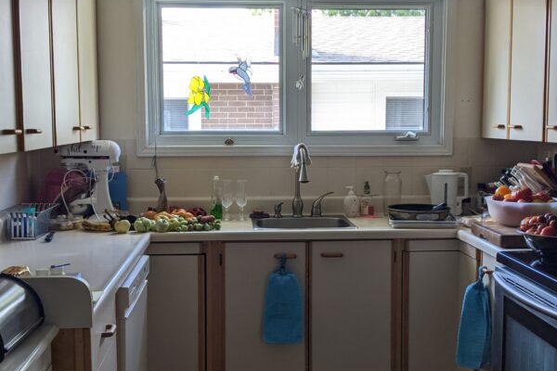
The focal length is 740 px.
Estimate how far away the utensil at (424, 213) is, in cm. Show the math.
Edges: (387, 212), (451, 213)
Physical size: about 31.9 cm
Size in pixels = sqrt((451 - 387)^2 + (213 - 212)^2) = 64 px
Distance from the camera = focal length * physical size / size in pixels = 740 * 31.9 / 64 = 368.8 cm
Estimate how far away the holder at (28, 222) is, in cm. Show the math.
Edges: (5, 214), (57, 214)
Physical size: about 23.2 cm
Size in pixels = 57 - 5 = 52 px
Distance from the camera = focal length * physical size / size in pixels = 740 * 23.2 / 52 = 330.2 cm
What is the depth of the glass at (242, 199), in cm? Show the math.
Edges: (241, 179), (241, 220)
Physical size: about 21.2 cm
Size in pixels = 220 - 179 = 41 px
Distance from the camera = focal length * physical size / size in pixels = 740 * 21.2 / 41 = 382.6 cm
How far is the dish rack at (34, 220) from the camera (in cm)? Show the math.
Edges: (4, 214), (57, 214)
Physical size: about 23.7 cm
Size in pixels = 57 - 4 = 53 px
Distance from the camera = focal length * physical size / size in pixels = 740 * 23.7 / 53 = 330.9 cm
